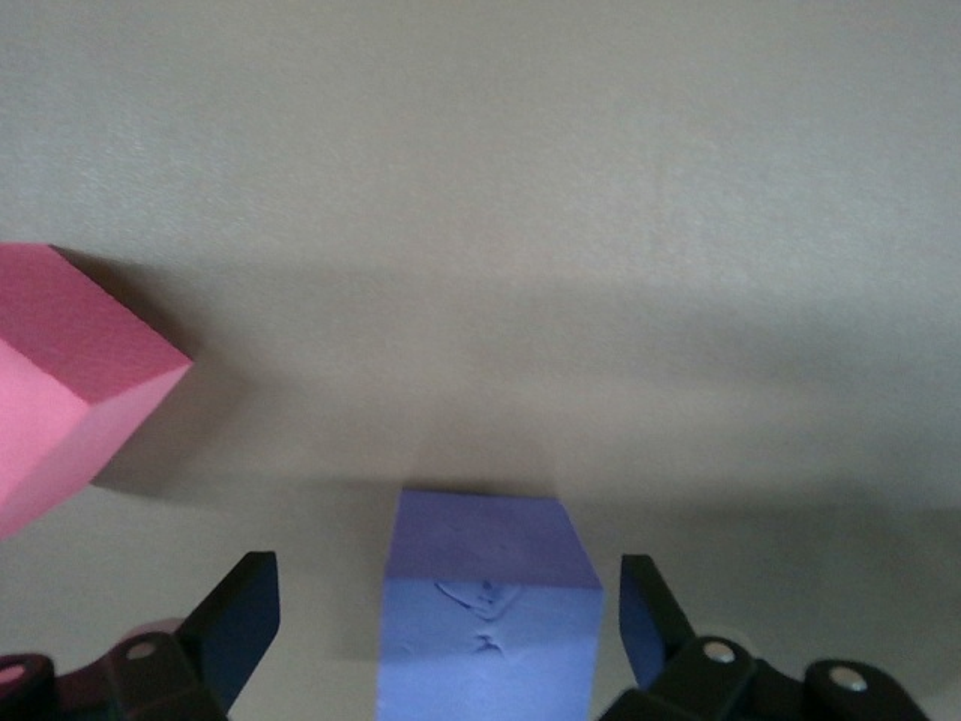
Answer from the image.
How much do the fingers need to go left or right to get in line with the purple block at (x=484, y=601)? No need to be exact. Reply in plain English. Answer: Looks like 1 centimeter to the right.
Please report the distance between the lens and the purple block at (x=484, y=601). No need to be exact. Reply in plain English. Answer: Around 15 centimeters.
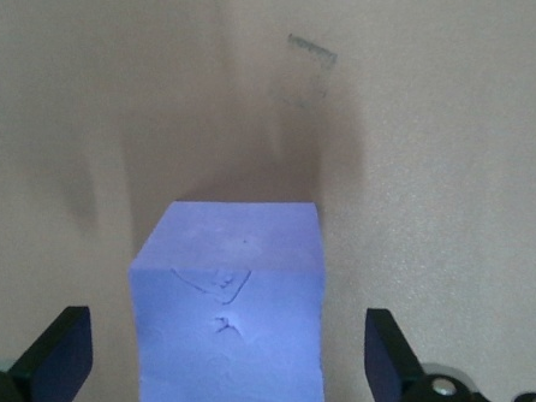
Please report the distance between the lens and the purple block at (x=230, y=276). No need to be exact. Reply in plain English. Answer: Around 14 centimeters.
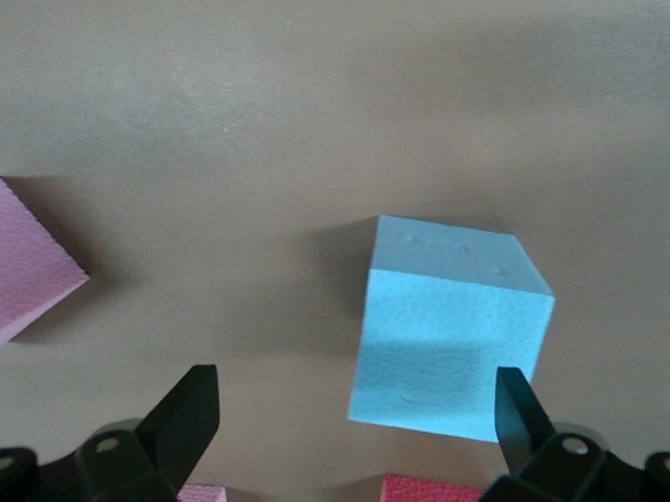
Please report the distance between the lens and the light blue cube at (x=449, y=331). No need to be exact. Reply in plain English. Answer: Around 15 centimeters.
